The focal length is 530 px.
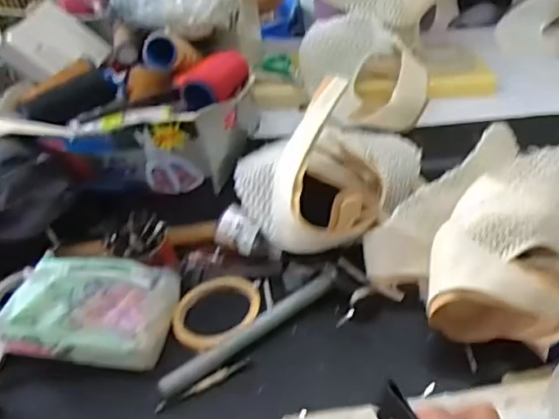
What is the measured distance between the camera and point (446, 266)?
0.499 metres

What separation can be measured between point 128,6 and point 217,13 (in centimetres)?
11.2

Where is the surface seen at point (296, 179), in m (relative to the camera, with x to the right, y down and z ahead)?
(0.021, -0.033, 0.579)

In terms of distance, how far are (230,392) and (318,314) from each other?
0.118m

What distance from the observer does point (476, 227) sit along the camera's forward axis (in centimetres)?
49.0

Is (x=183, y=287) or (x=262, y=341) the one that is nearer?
(x=262, y=341)

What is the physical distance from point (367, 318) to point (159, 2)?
487 millimetres

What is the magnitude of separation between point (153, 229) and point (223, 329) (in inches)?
5.49

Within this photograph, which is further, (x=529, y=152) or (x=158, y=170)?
(x=158, y=170)

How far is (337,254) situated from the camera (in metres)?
0.680

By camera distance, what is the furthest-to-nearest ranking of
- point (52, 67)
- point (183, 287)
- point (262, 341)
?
point (52, 67) > point (183, 287) > point (262, 341)

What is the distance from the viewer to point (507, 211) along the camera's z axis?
0.479 meters

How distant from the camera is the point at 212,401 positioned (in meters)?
0.562

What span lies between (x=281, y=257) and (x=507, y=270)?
280mm

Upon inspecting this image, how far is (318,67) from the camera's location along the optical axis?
809mm

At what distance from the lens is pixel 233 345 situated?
0.593m

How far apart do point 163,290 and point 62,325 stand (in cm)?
9.7

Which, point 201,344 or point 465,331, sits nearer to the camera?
point 465,331

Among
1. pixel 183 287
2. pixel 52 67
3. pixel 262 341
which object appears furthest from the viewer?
pixel 52 67

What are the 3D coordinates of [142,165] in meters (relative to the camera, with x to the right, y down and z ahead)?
(-0.157, -0.055, 0.675)

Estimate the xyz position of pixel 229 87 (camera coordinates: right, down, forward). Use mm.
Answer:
(-61, -157, 695)

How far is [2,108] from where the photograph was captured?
2.356 ft

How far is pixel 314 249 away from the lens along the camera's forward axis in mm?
619
